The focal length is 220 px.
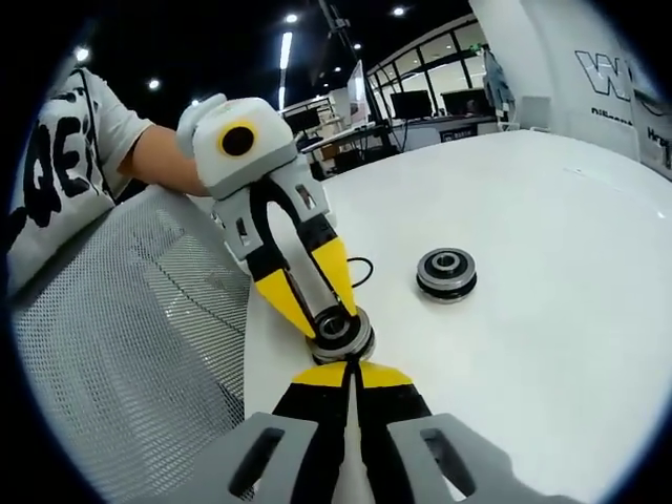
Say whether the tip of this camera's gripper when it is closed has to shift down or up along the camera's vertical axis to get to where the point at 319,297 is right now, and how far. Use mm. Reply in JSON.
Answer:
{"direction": "up", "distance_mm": 28}

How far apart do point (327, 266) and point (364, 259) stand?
0.08 m

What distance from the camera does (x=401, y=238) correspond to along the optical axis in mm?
227

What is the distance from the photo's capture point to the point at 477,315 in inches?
4.76

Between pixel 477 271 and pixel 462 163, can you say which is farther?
pixel 462 163

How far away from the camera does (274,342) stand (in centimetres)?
16.0

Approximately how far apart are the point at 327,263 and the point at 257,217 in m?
0.06

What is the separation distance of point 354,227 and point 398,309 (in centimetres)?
15.6

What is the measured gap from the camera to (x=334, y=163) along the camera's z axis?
2.82m

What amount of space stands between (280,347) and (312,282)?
7.4 centimetres

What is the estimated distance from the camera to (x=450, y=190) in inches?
11.55

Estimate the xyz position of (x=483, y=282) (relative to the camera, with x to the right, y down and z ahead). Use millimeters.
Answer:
(100, 18, 140)

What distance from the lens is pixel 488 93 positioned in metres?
1.25

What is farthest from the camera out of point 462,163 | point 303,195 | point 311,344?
point 462,163

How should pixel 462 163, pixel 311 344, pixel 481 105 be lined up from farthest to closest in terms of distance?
pixel 481 105, pixel 462 163, pixel 311 344

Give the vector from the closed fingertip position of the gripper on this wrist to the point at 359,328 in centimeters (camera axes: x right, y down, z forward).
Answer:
(0.4, -2.1, 0.1)

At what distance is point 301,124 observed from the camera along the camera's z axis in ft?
8.58

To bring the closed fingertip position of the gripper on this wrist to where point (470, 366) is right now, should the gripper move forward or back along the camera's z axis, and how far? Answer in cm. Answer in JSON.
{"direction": "back", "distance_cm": 2.9}

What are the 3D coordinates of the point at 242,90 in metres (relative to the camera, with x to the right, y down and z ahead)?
(-1.714, -2.766, 2.604)

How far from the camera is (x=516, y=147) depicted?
42.1cm

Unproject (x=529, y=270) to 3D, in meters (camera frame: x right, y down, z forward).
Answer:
(0.141, 0.009, 0.129)

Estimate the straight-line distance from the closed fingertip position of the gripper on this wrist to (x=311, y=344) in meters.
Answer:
0.03

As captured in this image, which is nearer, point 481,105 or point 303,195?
point 303,195

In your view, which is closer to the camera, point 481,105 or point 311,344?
point 311,344

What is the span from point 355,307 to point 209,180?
0.12 meters

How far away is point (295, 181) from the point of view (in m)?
0.15

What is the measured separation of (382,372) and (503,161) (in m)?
0.48
